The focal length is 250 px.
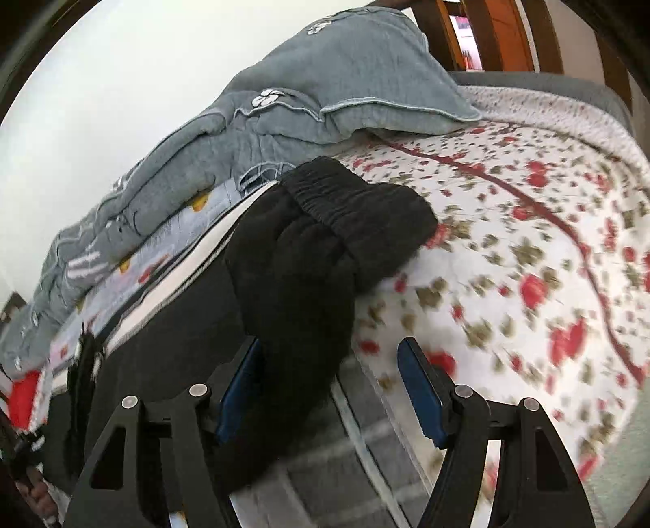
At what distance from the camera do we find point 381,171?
0.272 m

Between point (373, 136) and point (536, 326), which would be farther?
point (373, 136)

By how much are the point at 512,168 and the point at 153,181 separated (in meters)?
0.557

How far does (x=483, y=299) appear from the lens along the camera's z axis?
0.369 feet

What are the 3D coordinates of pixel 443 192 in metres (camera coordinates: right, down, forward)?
(0.094, -0.069, 0.185)

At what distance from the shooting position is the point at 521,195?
0.469 ft

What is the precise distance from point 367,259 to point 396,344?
1.77 inches

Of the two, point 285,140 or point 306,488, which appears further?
point 285,140

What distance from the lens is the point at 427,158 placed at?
0.808 feet

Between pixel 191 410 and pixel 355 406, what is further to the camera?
pixel 355 406

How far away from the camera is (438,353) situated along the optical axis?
0.348 feet

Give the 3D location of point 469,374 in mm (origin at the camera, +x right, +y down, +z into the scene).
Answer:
(64, 45, 96)

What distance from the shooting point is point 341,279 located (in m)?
0.103

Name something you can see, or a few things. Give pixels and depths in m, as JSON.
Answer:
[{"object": "floral bedspread", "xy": [528, 244], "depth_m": 0.119}, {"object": "pants", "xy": [325, 244], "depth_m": 0.108}]

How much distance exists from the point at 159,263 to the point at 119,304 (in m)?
0.126

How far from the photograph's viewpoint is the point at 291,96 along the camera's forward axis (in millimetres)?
364

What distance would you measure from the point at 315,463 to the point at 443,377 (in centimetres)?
7.2

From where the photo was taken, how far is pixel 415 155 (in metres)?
0.268
